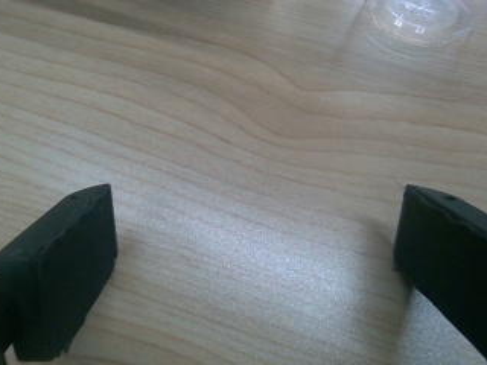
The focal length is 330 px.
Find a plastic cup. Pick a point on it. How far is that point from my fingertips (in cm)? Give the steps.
Where the fingertips would meet: at (252, 201), depth ≈ 11.2 cm
Plastic cup: at (426, 23), depth ≈ 14.9 cm
Forward = object depth - fingertip depth = 14.9 - 11.2 = 3.7 cm
Right of the fingertips ≈ 8.2 cm
Down from the fingertips ≈ -7.8 cm
Straight-line distance = √(forward² + right² + down²) = √(3.7² + 8.2² + (-7.8)²) = 11.9 cm
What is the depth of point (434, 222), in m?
0.074
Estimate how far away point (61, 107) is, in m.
0.129
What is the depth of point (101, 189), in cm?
8.3
